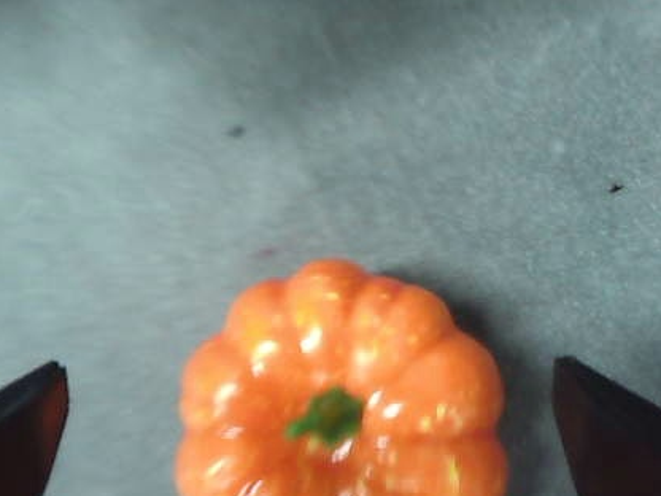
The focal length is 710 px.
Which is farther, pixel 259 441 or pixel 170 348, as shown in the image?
pixel 170 348

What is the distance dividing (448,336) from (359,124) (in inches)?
3.48

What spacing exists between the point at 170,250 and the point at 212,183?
0.026m

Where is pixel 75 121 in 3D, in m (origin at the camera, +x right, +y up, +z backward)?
(-0.089, 0.044, -0.245)

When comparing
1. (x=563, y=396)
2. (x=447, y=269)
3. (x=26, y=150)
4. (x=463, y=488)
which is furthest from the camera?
(x=26, y=150)

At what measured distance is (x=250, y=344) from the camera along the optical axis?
0.177 metres

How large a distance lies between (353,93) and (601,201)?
86 mm

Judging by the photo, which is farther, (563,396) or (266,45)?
(266,45)

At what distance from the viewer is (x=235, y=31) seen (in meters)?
0.247

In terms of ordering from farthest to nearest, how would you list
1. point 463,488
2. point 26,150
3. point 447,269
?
point 26,150 → point 447,269 → point 463,488

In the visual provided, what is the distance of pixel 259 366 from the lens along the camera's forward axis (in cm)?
17.3

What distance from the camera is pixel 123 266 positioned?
0.232 metres

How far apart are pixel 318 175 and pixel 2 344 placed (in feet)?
0.378

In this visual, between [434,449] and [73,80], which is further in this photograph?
[73,80]

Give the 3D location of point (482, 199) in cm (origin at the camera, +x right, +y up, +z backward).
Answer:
(4.8, 1.5, -22.7)

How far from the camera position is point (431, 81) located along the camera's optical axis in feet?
0.777

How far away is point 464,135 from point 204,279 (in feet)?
0.315

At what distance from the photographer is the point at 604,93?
23.1 cm

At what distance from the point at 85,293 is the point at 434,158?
4.78 inches

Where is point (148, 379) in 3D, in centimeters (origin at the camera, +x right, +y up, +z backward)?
(-5.7, -4.1, -22.4)

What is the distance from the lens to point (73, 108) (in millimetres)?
246

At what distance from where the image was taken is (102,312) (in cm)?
23.0

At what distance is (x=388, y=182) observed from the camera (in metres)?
0.231
